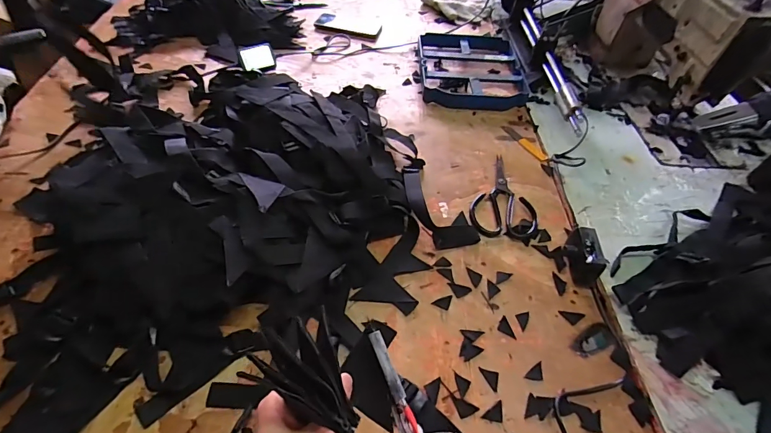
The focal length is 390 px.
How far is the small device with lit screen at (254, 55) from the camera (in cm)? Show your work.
Edge pixels: (238, 57), (275, 57)
Physical size across the line of sight ≈ 7.7 cm
Apparent size = 275 - 238 = 37 px
Depth = focal length · physical size / apparent size = 390 · 7.7 / 37 = 81.2 cm
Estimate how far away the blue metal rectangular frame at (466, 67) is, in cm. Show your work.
Edge pixels: (418, 71), (525, 77)
Physical size across the line of sight ≈ 23.5 cm
Apparent size = √((525 - 418)² + (77 - 71)²) = 107 px
Depth = focal length · physical size / apparent size = 390 · 23.5 / 107 = 85.7 cm
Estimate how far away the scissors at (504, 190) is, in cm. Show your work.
Edge pixels: (498, 155), (498, 236)
Physical size across the line of sight ≈ 13.6 cm
Apparent size = 236 - 155 = 81 px
Depth = focal length · physical size / apparent size = 390 · 13.6 / 81 = 65.5 cm
